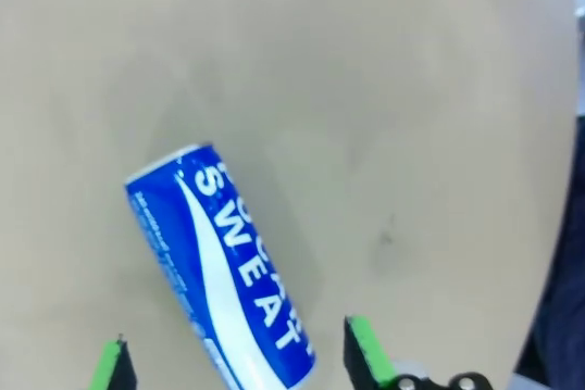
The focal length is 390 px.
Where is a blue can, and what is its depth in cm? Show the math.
Pixel: (204, 241)
Endpoints: (179, 300), (268, 256)
Span in pixels = √((268 - 179)² + (300 - 256)²) = 99 px
True span ≈ 4.8 cm
Distance = focal length · true span / span in pixels = 390 · 4.8 / 99 = 18.9 cm
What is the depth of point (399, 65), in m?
0.25
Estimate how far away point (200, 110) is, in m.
0.23
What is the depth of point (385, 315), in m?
0.25
